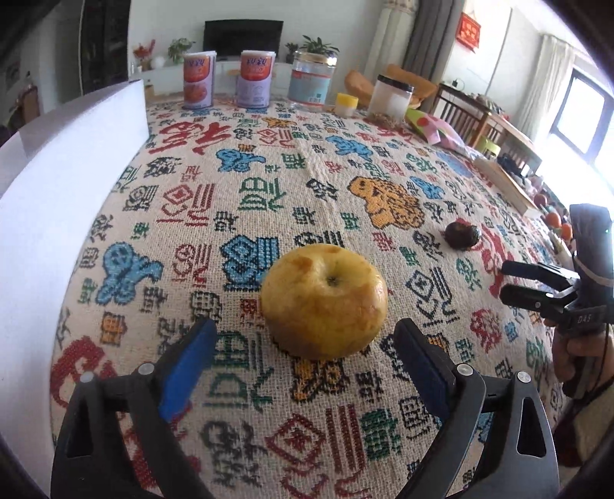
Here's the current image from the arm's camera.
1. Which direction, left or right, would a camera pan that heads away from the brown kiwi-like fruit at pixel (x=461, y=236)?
left
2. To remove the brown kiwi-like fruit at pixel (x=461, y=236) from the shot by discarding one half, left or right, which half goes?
right
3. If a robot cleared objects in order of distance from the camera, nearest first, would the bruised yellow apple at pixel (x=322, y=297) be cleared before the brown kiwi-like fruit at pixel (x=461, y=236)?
yes
